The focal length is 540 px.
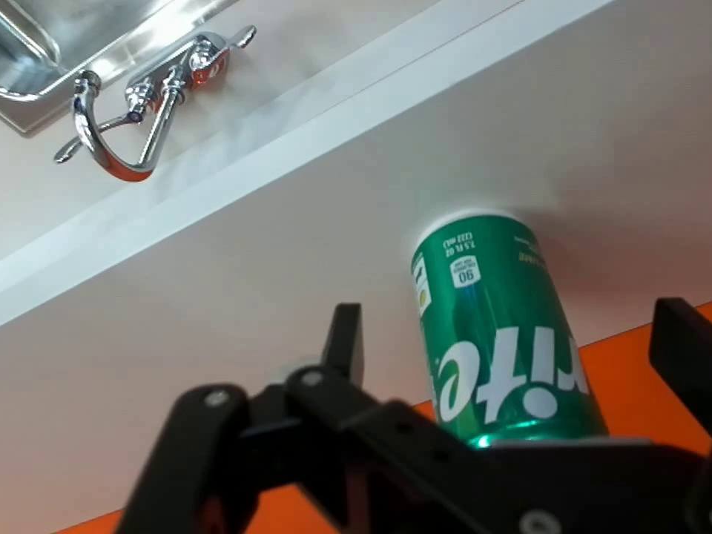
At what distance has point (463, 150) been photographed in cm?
19.5

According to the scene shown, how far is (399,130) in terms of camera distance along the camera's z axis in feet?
0.615

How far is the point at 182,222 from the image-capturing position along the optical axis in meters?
0.220

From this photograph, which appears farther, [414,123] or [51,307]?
[51,307]

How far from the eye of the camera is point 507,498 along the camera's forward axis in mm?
73

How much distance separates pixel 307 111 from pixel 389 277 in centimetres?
47.7

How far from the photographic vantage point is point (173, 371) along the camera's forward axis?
0.961 ft

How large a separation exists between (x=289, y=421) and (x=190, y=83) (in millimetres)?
677

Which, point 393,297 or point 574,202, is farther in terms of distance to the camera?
point 393,297

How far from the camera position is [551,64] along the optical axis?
0.559 ft

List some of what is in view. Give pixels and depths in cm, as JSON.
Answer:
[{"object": "Sprite can", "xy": [505, 327], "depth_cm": 17.7}, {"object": "white badge", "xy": [466, 271], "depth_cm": 19.6}]

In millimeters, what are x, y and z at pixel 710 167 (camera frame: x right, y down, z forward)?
(143, -40, 206)

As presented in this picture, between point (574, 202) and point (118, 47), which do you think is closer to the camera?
point (574, 202)

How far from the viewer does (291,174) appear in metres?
0.200

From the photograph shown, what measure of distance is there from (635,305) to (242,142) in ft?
1.841

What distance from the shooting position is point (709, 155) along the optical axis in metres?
0.202

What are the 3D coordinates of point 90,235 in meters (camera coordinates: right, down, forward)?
(-0.376, -0.045, 0.809)

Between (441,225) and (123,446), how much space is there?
26.0 centimetres
